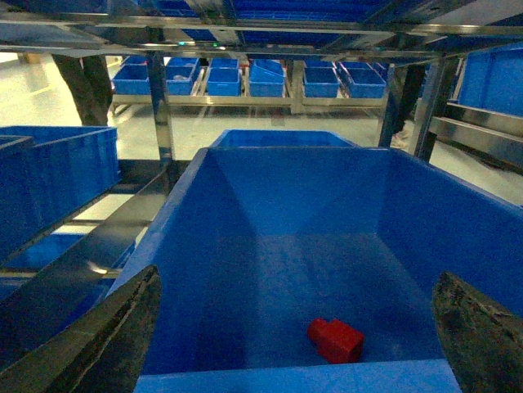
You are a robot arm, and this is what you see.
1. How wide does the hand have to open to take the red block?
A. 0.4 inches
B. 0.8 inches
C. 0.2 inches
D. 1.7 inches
D.
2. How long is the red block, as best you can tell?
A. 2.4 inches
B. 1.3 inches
A.
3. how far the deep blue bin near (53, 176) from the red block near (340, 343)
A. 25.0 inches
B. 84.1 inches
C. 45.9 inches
A.
